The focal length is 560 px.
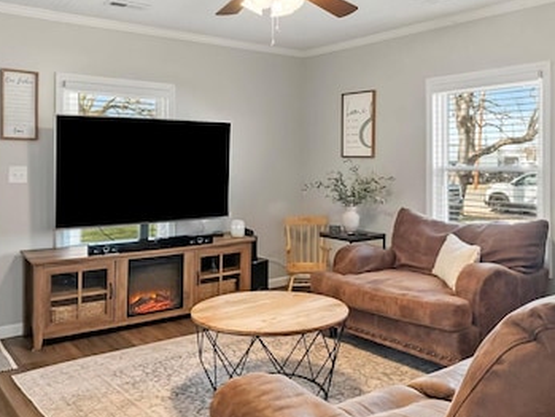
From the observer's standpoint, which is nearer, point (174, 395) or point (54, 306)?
point (174, 395)

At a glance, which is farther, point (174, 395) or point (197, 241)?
point (197, 241)

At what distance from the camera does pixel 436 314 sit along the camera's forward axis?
3437 millimetres

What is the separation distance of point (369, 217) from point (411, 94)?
1.21 m

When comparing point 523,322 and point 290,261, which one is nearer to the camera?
point 523,322

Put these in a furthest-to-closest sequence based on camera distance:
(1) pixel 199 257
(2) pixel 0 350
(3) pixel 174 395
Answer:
(1) pixel 199 257 → (2) pixel 0 350 → (3) pixel 174 395

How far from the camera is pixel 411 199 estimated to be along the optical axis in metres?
4.94

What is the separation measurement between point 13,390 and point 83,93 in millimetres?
2342

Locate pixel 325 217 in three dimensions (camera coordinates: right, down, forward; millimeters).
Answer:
(470, 76, 5529)

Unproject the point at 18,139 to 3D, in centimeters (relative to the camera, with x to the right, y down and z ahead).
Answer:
(-198, -54, 429)

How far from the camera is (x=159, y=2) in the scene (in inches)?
160

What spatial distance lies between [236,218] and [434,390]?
3601 millimetres

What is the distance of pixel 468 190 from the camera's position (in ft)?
15.0

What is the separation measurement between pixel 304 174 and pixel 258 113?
2.80ft

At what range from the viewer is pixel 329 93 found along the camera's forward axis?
569 cm

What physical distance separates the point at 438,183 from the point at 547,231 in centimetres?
109

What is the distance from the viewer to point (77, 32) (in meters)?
4.50

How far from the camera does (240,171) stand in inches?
217

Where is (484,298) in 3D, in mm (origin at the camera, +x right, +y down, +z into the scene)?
(1257, 539, 3441)

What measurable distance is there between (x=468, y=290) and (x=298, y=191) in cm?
280

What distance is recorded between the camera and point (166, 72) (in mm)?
4990

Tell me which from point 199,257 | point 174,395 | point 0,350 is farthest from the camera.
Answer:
point 199,257

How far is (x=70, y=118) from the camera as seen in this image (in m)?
4.18
